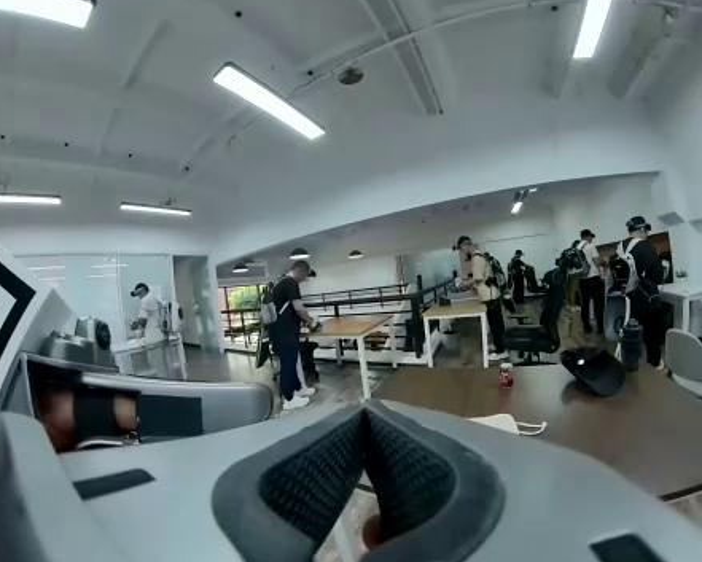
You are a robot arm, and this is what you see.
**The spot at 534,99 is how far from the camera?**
2.09 m

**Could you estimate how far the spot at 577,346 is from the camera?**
2.42 m

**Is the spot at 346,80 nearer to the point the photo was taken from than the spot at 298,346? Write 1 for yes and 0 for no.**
1

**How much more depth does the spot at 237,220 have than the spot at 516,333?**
2.51 m

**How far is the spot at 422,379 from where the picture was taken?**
1.05 m

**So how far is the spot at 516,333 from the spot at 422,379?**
1.80 m

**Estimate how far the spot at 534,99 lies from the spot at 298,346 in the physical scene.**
4.19 m

